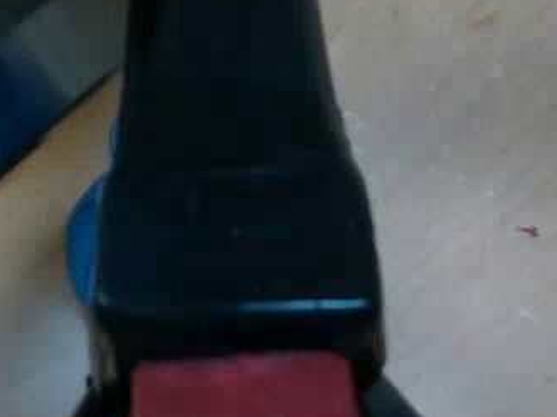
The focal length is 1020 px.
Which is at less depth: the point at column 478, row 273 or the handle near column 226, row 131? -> the handle near column 226, row 131
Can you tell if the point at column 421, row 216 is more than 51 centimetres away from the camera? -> no
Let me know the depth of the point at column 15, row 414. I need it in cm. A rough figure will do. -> around 25 centimetres
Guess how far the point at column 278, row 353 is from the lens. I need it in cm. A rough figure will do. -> around 9 centimetres
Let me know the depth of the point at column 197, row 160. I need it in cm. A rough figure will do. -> around 9 centimetres
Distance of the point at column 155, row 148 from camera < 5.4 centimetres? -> no
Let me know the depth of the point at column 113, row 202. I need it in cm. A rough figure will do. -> around 9 centimetres
